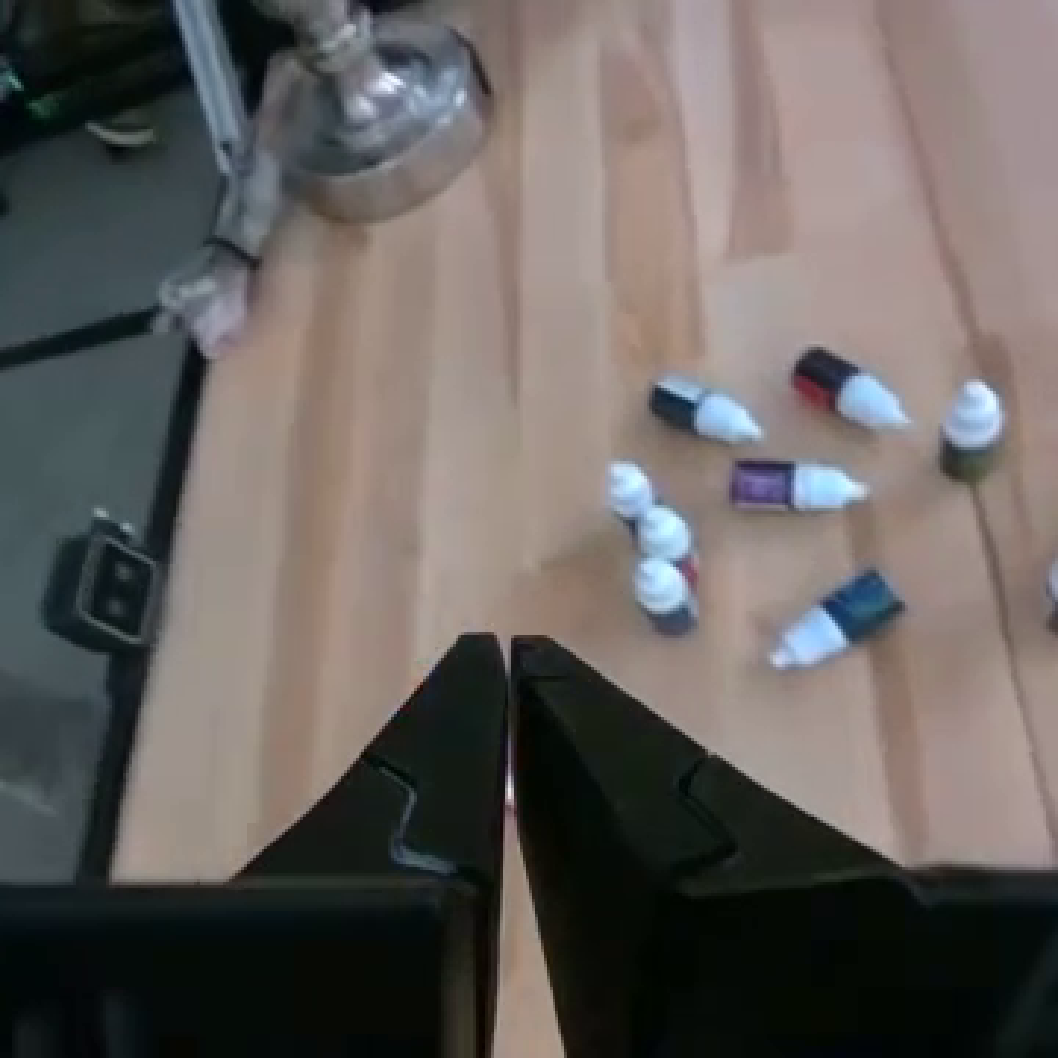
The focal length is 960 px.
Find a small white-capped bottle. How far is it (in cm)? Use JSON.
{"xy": [706, 412], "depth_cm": 38.9}
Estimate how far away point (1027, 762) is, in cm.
30.5
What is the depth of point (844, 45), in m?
0.47
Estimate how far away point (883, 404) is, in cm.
36.3
